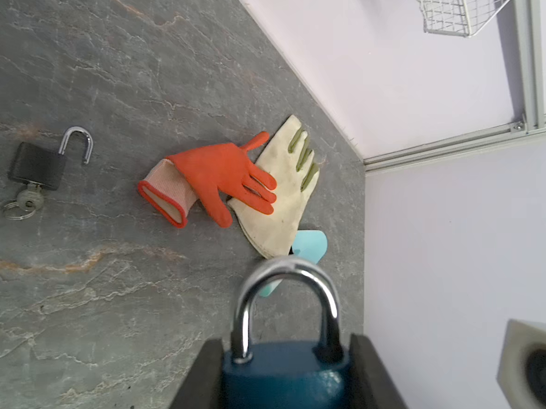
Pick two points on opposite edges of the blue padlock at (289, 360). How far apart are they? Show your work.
Physical size ≈ 3.4 cm
Edges: (223, 362), (348, 359)
Apparent size = sqrt((348 - 223)^2 + (362 - 359)^2) = 125 px
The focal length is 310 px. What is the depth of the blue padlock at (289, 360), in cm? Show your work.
Depth = focal length * physical size / apparent size = 310 * 3.4 / 125 = 8.4 cm
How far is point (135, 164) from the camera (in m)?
0.33
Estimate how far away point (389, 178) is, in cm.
87.6
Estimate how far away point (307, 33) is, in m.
0.60
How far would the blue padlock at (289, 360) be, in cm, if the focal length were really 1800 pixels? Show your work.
Depth = focal length * physical size / apparent size = 1800 * 3.4 / 125 = 49.0 cm
